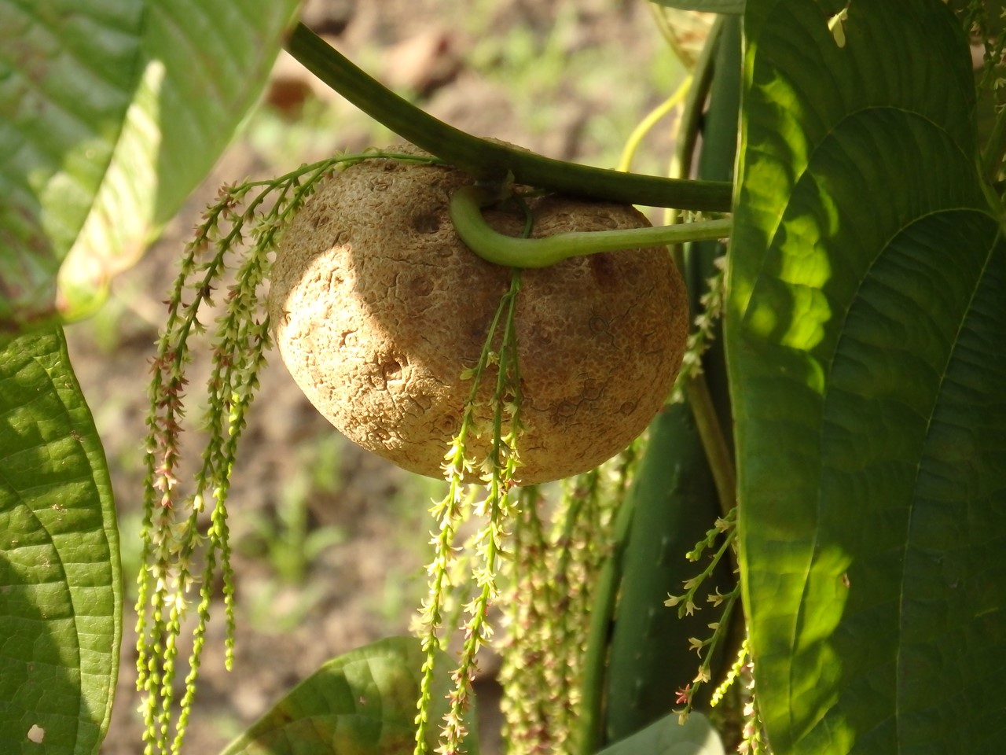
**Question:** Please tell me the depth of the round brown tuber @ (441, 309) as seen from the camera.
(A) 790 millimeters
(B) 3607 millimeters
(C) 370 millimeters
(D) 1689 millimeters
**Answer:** (C)

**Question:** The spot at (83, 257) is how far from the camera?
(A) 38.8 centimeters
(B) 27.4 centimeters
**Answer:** (B)

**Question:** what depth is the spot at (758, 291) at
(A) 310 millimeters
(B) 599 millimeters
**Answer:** (A)

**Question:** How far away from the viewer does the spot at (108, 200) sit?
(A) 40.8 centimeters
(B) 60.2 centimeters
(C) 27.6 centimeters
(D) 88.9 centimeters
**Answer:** (C)

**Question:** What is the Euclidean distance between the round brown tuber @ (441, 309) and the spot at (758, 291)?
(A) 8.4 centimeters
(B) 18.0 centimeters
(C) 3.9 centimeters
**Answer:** (A)

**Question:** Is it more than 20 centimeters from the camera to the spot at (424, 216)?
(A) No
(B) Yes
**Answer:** (B)

